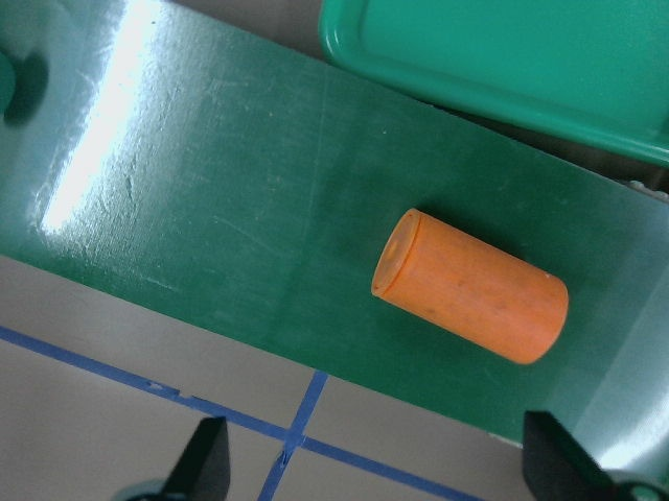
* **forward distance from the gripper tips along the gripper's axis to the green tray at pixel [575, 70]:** 14.9cm.
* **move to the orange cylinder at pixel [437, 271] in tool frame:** 3.4cm right, 4.1cm up, 6.7cm forward.
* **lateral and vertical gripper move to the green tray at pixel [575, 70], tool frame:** 13.1cm right, 15.0cm up.
